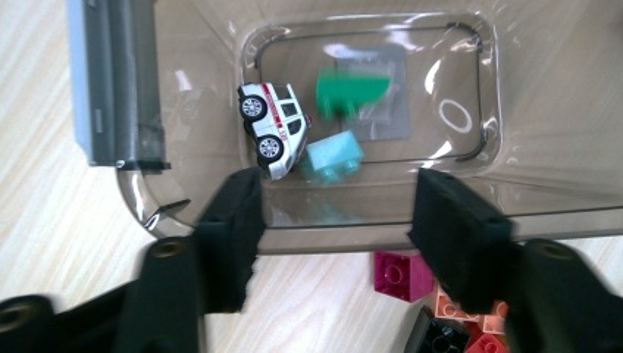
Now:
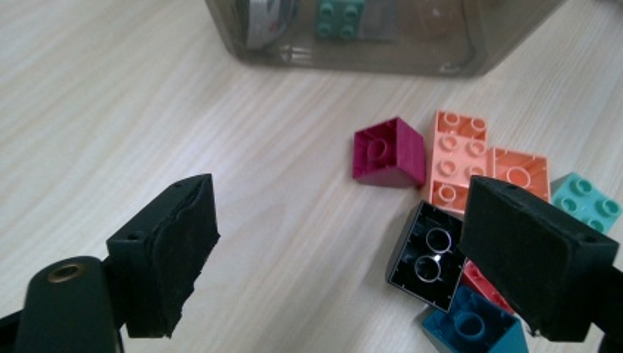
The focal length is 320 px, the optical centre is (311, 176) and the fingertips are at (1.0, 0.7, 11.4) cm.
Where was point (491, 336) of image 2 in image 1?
out of view
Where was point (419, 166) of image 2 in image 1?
[428, 285]
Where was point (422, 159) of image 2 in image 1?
[430, 281]
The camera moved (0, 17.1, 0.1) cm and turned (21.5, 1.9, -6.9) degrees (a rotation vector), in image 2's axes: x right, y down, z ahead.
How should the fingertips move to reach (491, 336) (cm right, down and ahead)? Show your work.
Match in image 1: out of view, so can't triangulate
Depth ≈ 14.8 cm
Right of the camera = (x − centre x) × depth / focal length = (491 − 311) × 14.8 / 320 = 8.3 cm
Down from the camera = (y − centre y) × depth / focal length = (336 − 176) × 14.8 / 320 = 7.4 cm
Offset = (right, down, depth) − fingertips = (8.3, 7.4, 14.8) − (1.0, 0.7, 11.4) = (7.3, 6.7, 3.4) cm
Would closing now pinch that exact spot? no
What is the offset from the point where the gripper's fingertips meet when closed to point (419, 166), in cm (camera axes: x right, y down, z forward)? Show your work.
Match in image 1: (428, 285)
Lens distortion: small
With the camera's turn undone = (428, 285) rotated by (-21.5, -1.9, 6.9) degrees = (418, 462)
Parallax in y = 462 − 166 = 296 px
Pixels from centre = 462 − 176 = 286 px
Depth = (focal length × move down − pixels from centre × move ahead) / parallax = (320 × 17.1 − 286 × 0.1) / 296 = (5472 − 28.6) / 296 = 5443.4 / 296 = 18.4 cm
Right of the camera = (x − centre x) × depth / focal length = (419 − 311) × 18.4 / 320 = 6.2 cm
Down from the camera = (y − centre y) × depth / focal length = (166 − 176) × 18.4 / 320 = -0.6 cm
Offset = (right, down, depth) − fingertips = (6.2, -0.6, 18.4) − (1.0, 0.7, 11.4) = (5.2, -1.3, 7.0) cm
Would closing now pinch that exact spot? no
